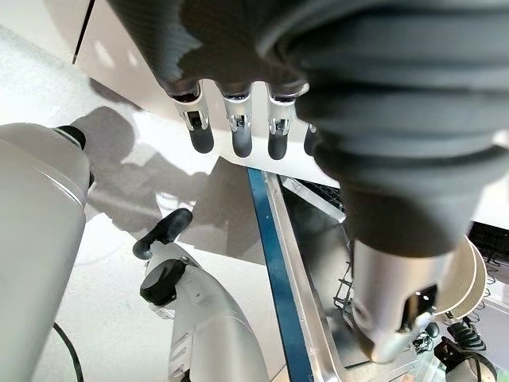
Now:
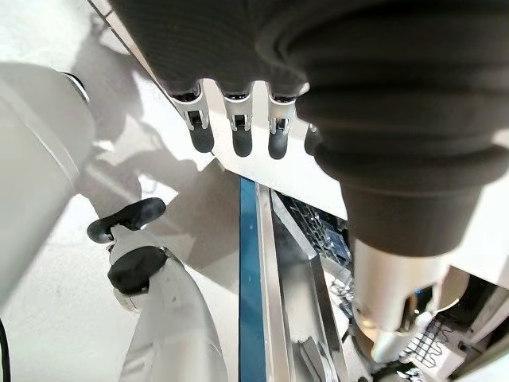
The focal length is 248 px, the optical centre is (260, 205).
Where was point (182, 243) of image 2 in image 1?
[216, 239]
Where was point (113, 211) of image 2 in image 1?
[147, 230]
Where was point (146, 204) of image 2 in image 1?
[175, 217]
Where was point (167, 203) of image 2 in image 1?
[191, 210]
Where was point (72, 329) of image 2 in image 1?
[151, 333]
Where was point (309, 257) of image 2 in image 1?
[339, 220]
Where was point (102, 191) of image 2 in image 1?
[133, 216]
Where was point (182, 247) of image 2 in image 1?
[217, 242]
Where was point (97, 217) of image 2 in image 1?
[135, 240]
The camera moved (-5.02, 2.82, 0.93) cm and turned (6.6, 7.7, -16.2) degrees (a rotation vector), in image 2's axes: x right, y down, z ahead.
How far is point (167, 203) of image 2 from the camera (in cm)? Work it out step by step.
Match in image 1: (191, 210)
Lens distortion: small
With the camera's turn undone = (191, 210) rotated by (-6.6, -7.7, 16.2) degrees = (151, 214)
Shift in x = 151 − 167 = -16 px
Pixels from centre = 151 − 260 = -109 px
Depth = (focal length × move right − pixels from centre × move ahead) ÷ shift = (248 × (-5.02) − (-109) × 0.93) ÷ (-16) = (-1244.96 − (-101.37)) ÷ (-16) = -1143.59 ÷ (-16) = 71.5 cm
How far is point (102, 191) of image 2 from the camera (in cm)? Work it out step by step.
Match in image 1: (133, 216)
Lens distortion: small
With the camera's turn undone = (133, 216) rotated by (-6.6, -7.7, 16.2) degrees = (85, 202)
Shift in x = 85 − 102 = -17 px
Pixels from centre = 85 − 260 = -175 px
Depth = (focal length × move right − pixels from centre × move ahead) ÷ shift = (248 × (-5.02) − (-175) × 0.93) ÷ (-17) = (-1244.96 − (-162.75)) ÷ (-17) = -1082.21 ÷ (-17) = 63.7 cm
